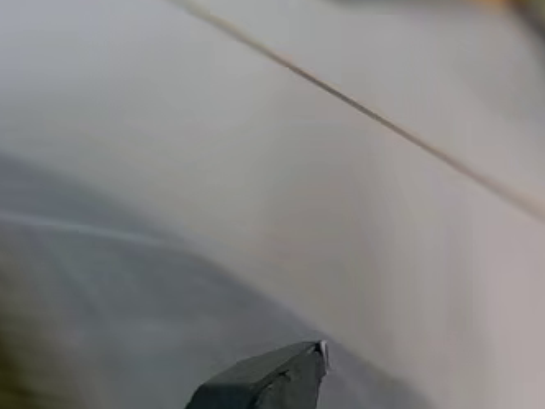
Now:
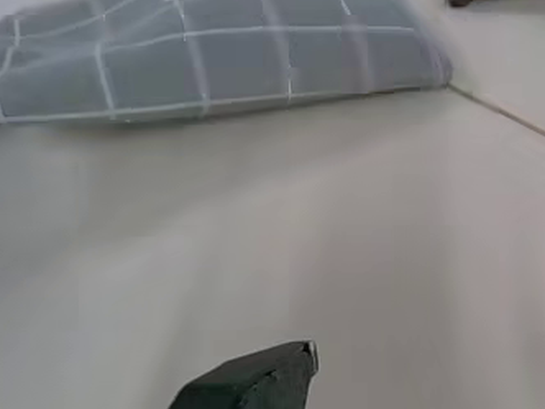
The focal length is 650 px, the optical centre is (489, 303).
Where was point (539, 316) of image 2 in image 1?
[385, 312]
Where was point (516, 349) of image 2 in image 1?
[362, 340]
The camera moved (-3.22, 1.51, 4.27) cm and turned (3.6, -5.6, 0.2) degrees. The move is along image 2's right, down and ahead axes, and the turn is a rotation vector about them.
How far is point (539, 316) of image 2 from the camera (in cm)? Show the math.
In image 1: (385, 312)
Lens distortion: small
With the camera's turn undone = (385, 312) rotated by (-3.6, 5.6, -0.2) degrees = (449, 353)
Shift in x = 449 - 539 = -90 px
Pixels from centre = 449 - 489 = -40 px
Depth = (focal length * move right - pixels from centre * move ahead) / shift = (650 * (-3.22) - (-40) * 4.27) / (-90) = (-2093 - (-170.8)) / (-90) = -1922.2 / (-90) = 21.4 cm
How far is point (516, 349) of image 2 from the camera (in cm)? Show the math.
In image 1: (362, 340)
Lens distortion: small
With the camera's turn undone = (362, 340) rotated by (-3.6, 5.6, -0.2) degrees = (427, 381)
Shift in x = 427 - 516 = -89 px
Pixels from centre = 427 - 489 = -62 px
Depth = (focal length * move right - pixels from centre * move ahead) / shift = (650 * (-3.22) - (-62) * 4.27) / (-89) = (-2093 - (-264.74)) / (-89) = -1828.26 / (-89) = 20.5 cm
